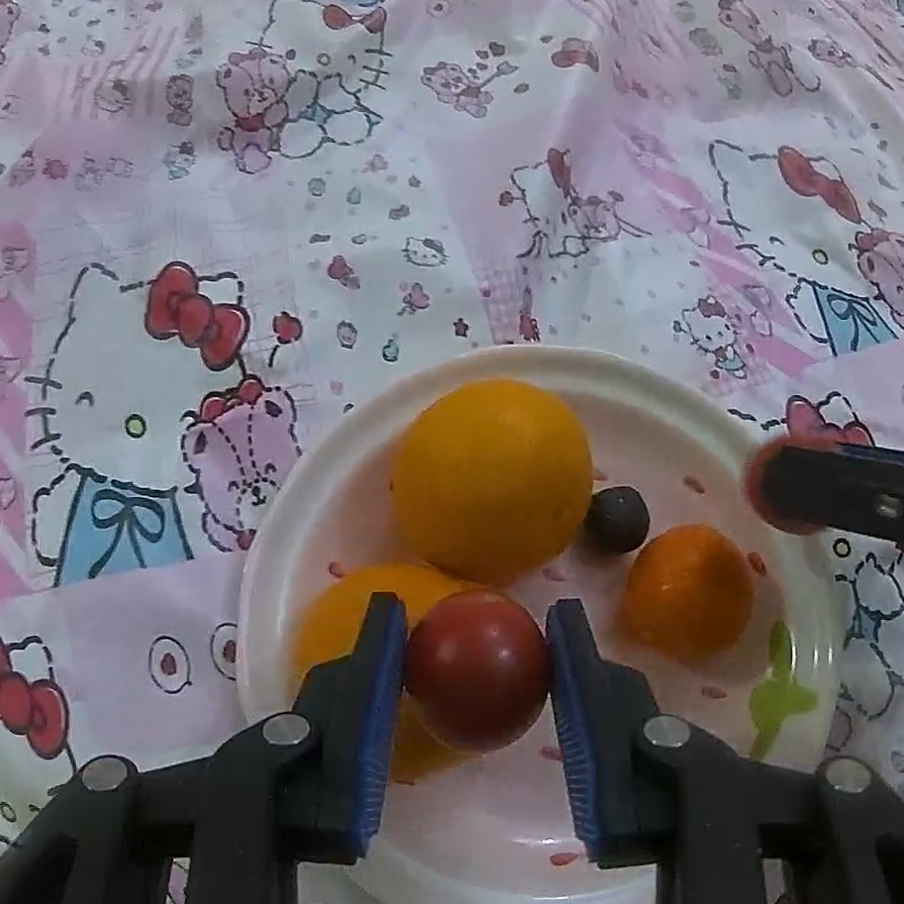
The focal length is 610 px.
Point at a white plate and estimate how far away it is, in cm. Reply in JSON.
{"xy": [477, 851], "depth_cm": 16.3}
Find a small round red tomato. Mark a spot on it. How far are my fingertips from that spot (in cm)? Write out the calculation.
Where the fingertips would meet: pixel (471, 620), depth ≈ 13.1 cm
Small round red tomato: pixel (477, 667), depth ≈ 10.4 cm
Ahead = object depth − fingertip depth = 10.4 − 13.1 = -2.7 cm
Right of the fingertips ≈ 0.1 cm
Down from the fingertips ≈ 0.2 cm
Total distance = √(ahead² + right² + down²) = √((-2.7)² + 0.1² + 0.2²) = 2.7 cm
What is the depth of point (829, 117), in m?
0.29
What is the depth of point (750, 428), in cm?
22.4
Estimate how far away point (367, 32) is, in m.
0.27
